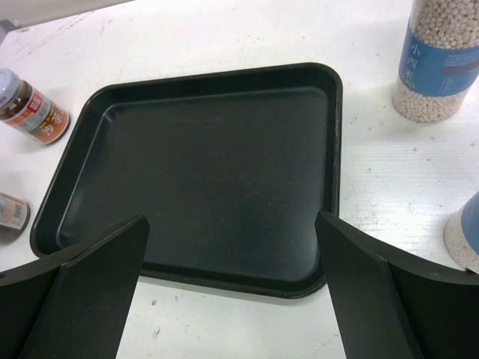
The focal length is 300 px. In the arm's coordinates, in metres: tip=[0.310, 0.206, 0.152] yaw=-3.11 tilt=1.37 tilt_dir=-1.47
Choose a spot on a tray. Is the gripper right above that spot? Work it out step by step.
Tray: at (336, 149)
Where the gripper would land: (283, 269)
Error right in the image ≈ 0.061 m
Error up in the image ≈ 0.097 m
Image right, in the arm's axes = (cos(yaw), sin(yaw)) = (cos(-3.11), sin(-3.11)) = (-1.000, -0.032)
Image up, in the arm's axes = (-sin(yaw), cos(yaw)) = (0.032, -1.000)
Move = error right * image right + error up * image up = 0.061 * (-1.000, -0.032) + 0.097 * (0.032, -1.000) = (-0.058, -0.099) m
New position = tip + move = (0.310, 0.206) + (-0.058, -0.099) = (0.252, 0.107) m
Length of the move = sqrt((-0.058)^2 + (-0.099)^2) = 0.115 m
Lined up (within 0.02 m)? 0.115 >= 0.02, so no
